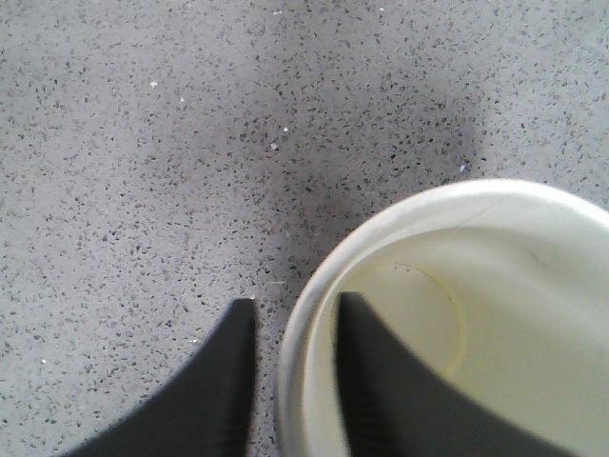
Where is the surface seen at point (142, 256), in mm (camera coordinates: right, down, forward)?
(-75, 23, 228)

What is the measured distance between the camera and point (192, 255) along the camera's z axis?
0.744 ft

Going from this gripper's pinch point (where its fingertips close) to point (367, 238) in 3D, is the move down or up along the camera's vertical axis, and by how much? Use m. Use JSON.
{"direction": "up", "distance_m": 0.024}

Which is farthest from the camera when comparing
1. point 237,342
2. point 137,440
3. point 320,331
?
point 320,331

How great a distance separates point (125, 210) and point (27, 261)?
5.3 centimetres

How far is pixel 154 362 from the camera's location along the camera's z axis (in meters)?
0.221

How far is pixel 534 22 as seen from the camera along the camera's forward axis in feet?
0.780

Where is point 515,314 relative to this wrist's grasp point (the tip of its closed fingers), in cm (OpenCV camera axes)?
(7.1, 0.4, 3.4)

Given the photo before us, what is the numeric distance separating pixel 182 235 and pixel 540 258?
160 millimetres

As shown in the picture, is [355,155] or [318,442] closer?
[318,442]

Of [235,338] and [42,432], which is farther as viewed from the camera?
[42,432]

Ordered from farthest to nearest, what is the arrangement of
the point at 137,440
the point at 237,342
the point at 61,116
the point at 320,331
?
1. the point at 61,116
2. the point at 320,331
3. the point at 237,342
4. the point at 137,440

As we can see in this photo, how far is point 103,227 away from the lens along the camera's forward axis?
0.231 m

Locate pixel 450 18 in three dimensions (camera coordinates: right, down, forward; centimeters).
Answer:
(7.8, -9.6, 24.0)

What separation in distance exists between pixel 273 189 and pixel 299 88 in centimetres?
5.4

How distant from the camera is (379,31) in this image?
24.0 centimetres

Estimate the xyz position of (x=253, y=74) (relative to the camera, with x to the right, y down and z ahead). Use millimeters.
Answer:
(-22, -68, 239)

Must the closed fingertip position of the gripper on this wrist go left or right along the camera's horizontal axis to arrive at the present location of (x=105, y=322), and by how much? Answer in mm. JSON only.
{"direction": "left", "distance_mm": 91}

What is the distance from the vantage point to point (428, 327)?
0.217m

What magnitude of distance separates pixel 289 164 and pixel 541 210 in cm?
14.5

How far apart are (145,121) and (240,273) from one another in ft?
0.299

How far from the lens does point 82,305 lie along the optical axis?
0.741 ft

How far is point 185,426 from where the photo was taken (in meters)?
0.066

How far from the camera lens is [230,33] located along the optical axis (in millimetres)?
243

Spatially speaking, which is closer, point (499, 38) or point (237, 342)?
point (237, 342)

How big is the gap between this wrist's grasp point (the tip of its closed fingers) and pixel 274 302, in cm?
10.3

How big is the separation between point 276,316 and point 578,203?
150mm
